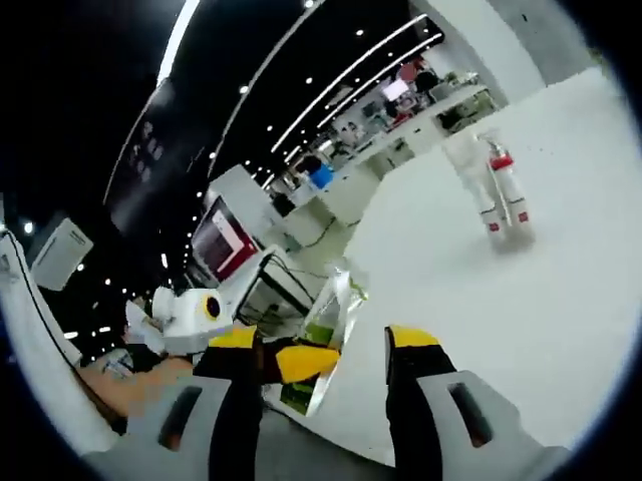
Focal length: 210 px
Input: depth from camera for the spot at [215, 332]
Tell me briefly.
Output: Its depth is about 18.0cm.
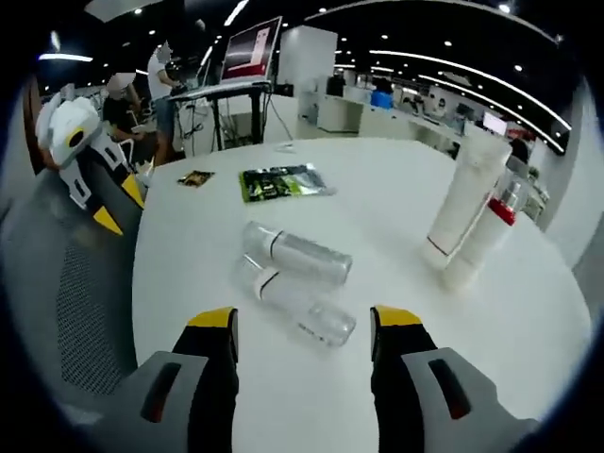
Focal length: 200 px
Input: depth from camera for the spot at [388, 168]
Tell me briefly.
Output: Its depth is about 48.4cm.
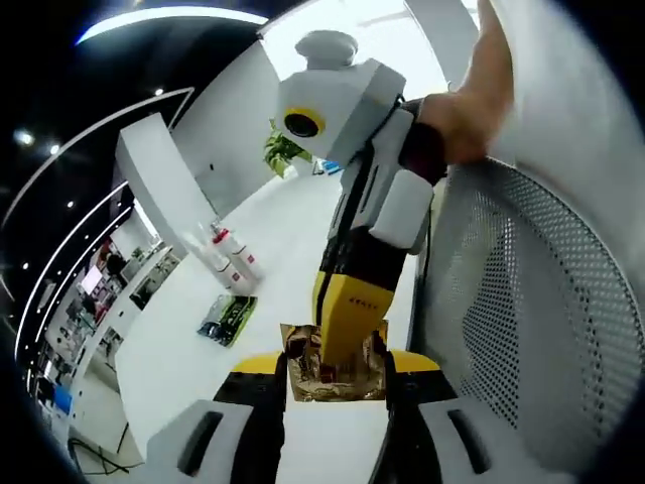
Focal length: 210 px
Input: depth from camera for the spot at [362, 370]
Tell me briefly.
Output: Its depth is about 10.3cm.
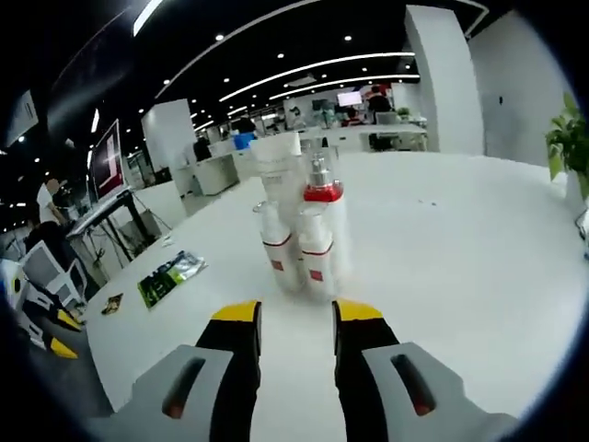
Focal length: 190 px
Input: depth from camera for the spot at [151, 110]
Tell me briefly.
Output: Its depth is about 309.6cm.
